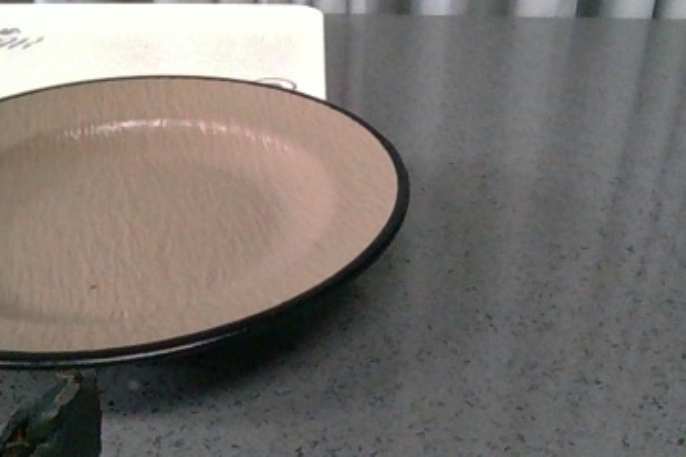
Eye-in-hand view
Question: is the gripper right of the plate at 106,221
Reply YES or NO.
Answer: YES.

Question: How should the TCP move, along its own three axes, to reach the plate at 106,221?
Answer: 10.4 centimeters to the left, 9.1 centimeters down, 20.6 centimeters forward.

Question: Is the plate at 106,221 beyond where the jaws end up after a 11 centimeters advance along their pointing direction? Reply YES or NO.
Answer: YES.

